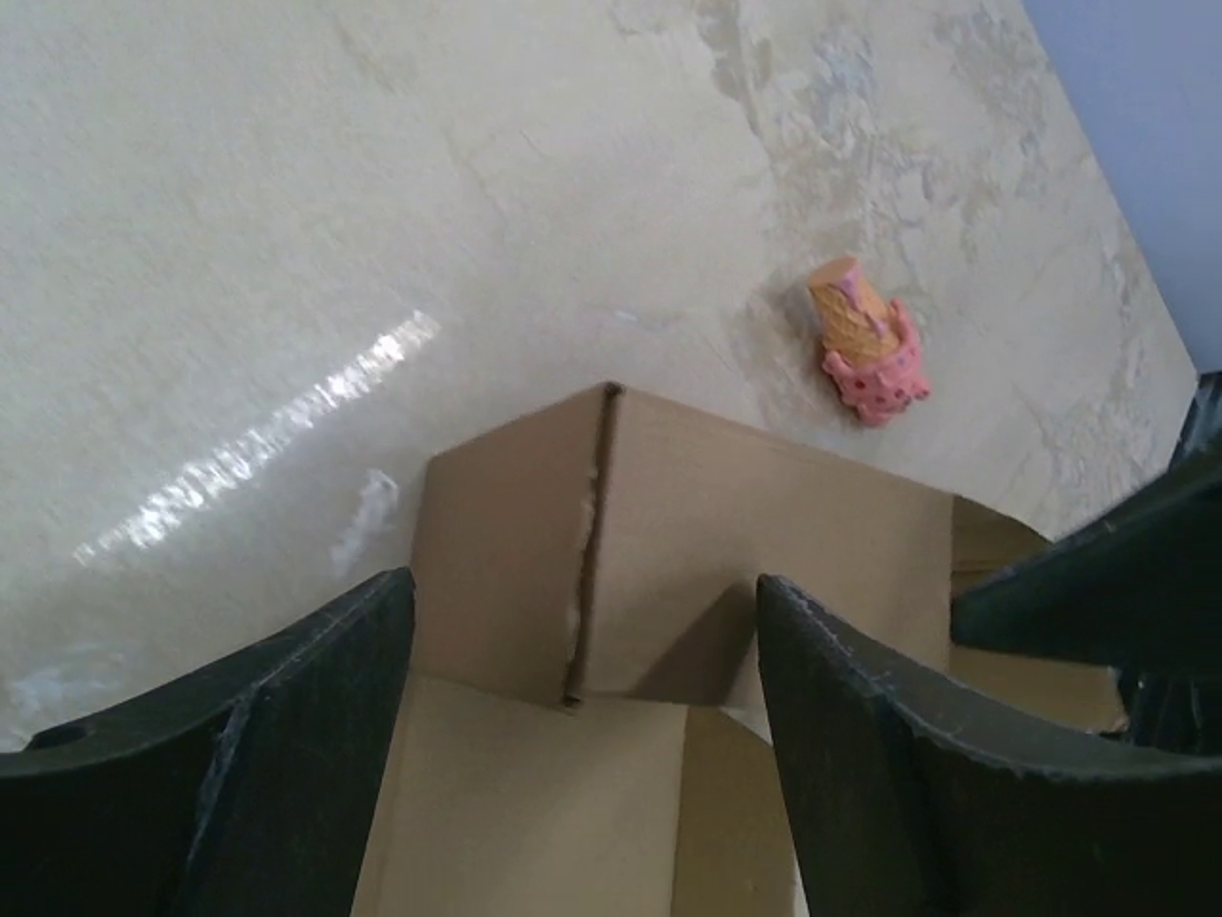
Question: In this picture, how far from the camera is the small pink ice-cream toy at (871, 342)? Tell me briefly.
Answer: Measured from the camera, the small pink ice-cream toy at (871, 342) is 297 mm away.

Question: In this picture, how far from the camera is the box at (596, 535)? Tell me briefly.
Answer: Measured from the camera, the box at (596, 535) is 135 mm away.

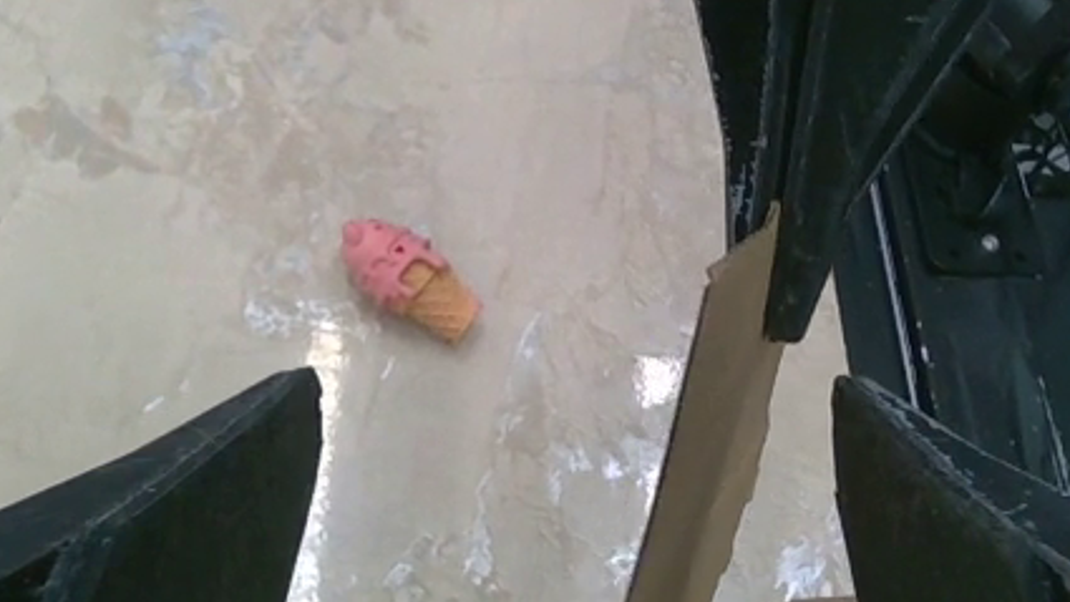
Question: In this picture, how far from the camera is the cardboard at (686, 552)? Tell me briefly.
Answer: Measured from the camera, the cardboard at (686, 552) is 170 mm away.

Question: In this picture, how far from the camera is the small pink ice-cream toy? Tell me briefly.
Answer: Measured from the camera, the small pink ice-cream toy is 435 mm away.

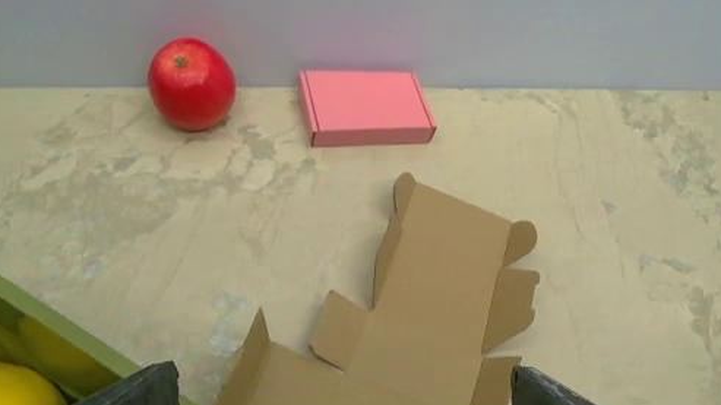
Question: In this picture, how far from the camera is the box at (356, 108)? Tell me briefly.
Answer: Measured from the camera, the box at (356, 108) is 570 mm away.

